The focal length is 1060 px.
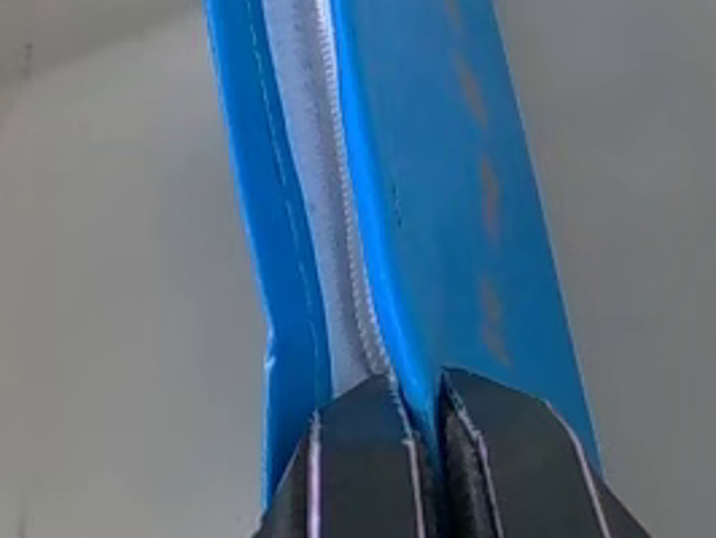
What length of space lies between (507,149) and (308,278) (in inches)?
3.05

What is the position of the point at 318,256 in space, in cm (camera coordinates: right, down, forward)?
(-0.4, -0.1, 10.2)

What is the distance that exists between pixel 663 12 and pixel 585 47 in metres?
0.014

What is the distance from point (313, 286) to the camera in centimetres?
10.0

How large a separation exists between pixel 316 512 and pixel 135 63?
184mm

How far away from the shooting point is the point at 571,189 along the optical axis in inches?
7.11

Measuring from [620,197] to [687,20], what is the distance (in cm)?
3.5

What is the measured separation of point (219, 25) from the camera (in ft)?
0.389

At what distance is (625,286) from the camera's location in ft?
0.558

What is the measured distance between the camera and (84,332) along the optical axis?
209 millimetres

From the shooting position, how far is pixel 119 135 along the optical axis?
22.8cm

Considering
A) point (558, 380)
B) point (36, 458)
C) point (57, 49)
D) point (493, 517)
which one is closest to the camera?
point (493, 517)

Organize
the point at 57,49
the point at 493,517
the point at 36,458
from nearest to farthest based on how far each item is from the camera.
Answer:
the point at 493,517
the point at 36,458
the point at 57,49

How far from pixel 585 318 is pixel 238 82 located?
7.9cm

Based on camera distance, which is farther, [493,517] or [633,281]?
[633,281]

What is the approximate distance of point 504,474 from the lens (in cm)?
7.2

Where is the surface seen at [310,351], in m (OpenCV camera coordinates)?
(-0.004, 0.008, 0.096)

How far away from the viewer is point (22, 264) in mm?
222

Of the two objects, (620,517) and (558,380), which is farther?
(558,380)

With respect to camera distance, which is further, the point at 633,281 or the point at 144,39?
the point at 144,39

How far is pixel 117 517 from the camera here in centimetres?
18.7

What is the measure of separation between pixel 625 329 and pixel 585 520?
4.02 inches

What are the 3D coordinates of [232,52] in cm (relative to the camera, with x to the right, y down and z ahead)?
(-1.4, -2.3, 11.6)
